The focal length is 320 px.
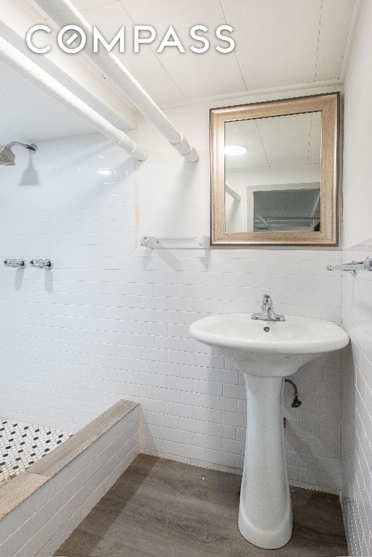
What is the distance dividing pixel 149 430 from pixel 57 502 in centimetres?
72

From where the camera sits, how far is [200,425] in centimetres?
192

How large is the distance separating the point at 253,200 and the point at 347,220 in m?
0.50

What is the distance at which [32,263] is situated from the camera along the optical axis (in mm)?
2205

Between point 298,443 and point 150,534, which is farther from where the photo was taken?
point 298,443

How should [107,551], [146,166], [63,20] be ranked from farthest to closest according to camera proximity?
[146,166]
[107,551]
[63,20]

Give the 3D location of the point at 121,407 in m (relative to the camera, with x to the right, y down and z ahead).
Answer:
(-0.40, 0.81, 1.96)

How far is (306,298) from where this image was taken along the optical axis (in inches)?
67.4

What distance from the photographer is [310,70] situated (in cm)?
158

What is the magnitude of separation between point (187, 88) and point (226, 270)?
1043mm

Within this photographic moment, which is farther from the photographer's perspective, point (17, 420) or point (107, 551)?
point (17, 420)

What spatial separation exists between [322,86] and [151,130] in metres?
0.99

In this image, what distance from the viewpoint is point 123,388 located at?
2.08 meters

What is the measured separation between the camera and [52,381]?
89.2 inches

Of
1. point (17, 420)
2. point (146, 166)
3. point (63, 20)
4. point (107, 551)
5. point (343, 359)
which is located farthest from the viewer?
point (17, 420)

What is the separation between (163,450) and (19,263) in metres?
1.62

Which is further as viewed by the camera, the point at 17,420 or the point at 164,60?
the point at 17,420

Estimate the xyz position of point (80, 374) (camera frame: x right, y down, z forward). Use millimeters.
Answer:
(-734, 668, 2188)

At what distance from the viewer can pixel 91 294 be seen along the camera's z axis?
2135mm

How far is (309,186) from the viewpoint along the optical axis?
5.50 feet

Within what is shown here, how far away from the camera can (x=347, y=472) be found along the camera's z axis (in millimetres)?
1445

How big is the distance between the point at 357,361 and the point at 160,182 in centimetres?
144

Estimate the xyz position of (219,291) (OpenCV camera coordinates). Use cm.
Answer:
(20, 8, 186)
